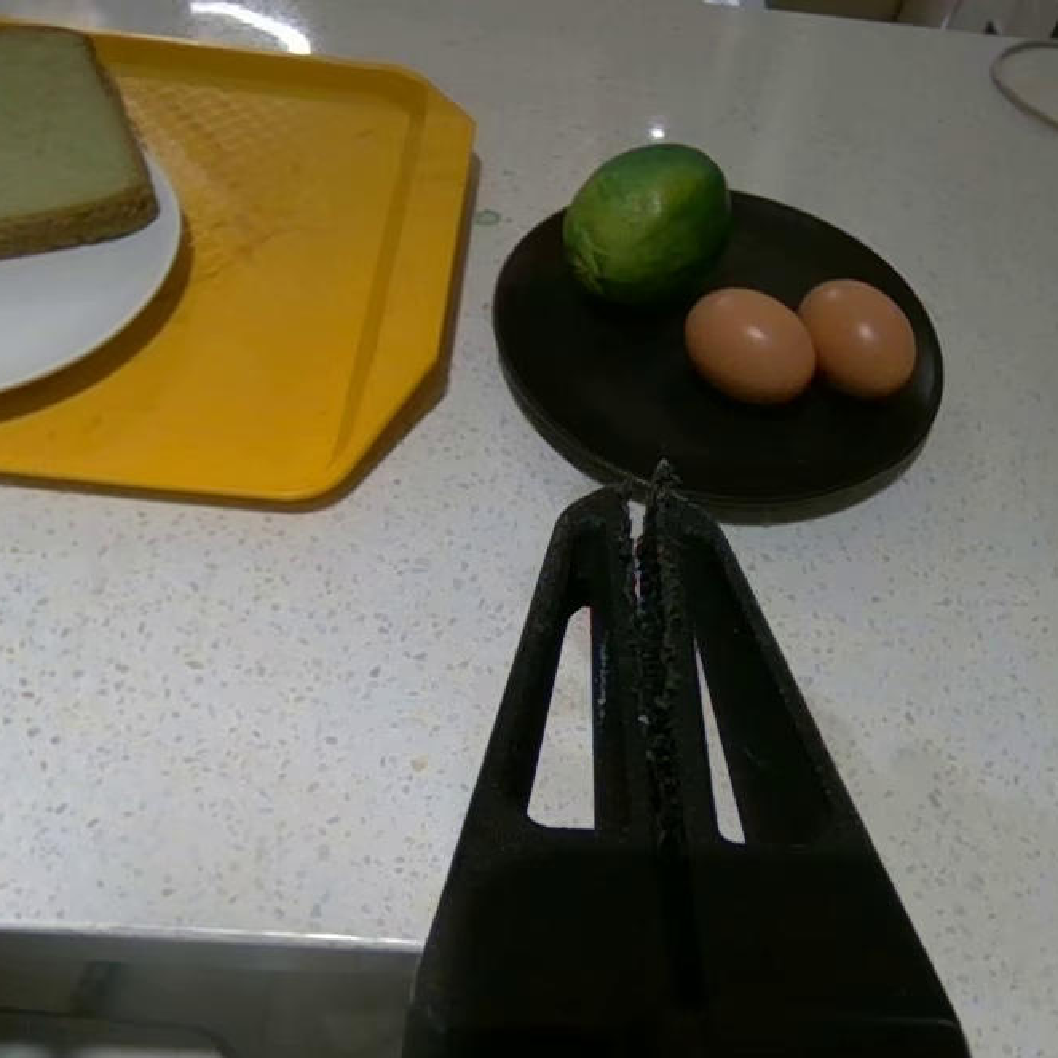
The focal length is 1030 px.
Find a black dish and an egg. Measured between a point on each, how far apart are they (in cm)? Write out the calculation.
Black dish: at (618, 401), depth ≈ 44.4 cm
Egg: at (746, 332), depth ≈ 42.7 cm
Gap across the image ≈ 5.8 cm
Depth gap = 44.4 - 42.7 = 1.7 cm
Straight-line distance = √(gap across the image² + depth gap²) = √(5.8² + 1.7²) = 6.0 cm
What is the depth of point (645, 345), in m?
0.467
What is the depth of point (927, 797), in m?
0.366
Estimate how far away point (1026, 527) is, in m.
0.440
